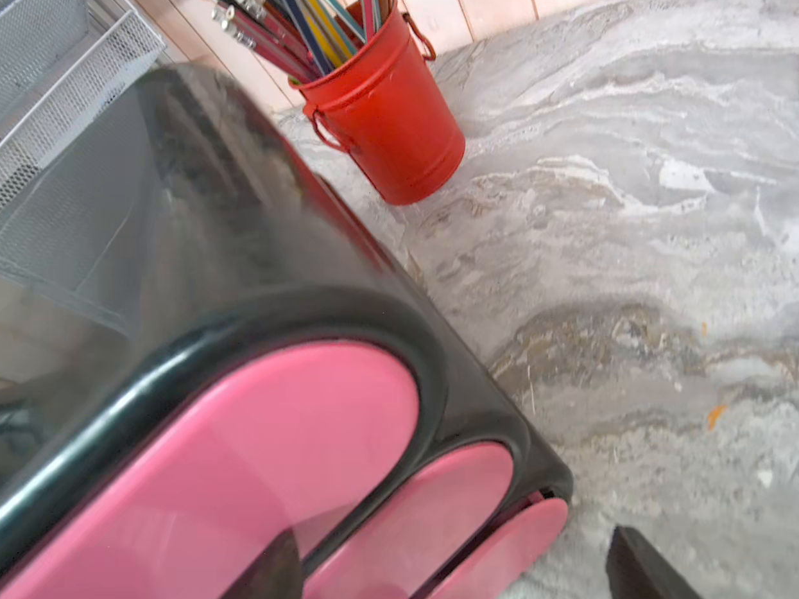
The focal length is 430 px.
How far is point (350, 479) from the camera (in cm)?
9.4
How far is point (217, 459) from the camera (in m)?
0.07
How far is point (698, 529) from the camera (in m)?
0.18
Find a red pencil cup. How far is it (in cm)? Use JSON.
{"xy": [379, 108], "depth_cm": 31.1}
